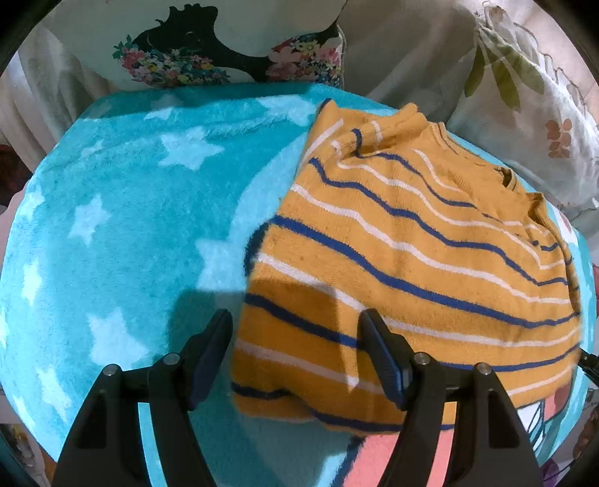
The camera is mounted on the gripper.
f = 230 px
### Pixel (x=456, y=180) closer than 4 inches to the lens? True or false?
false

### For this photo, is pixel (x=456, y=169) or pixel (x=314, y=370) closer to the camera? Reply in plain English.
Pixel (x=314, y=370), it seems.

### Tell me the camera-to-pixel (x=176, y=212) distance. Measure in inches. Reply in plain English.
About 5.8 inches.

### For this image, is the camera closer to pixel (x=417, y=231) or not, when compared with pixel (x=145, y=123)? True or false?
true

